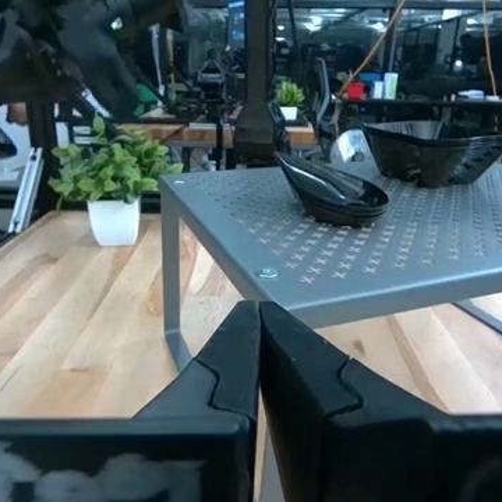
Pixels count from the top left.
The length of the leaf plate @ (333, 188) is about 0.061m.
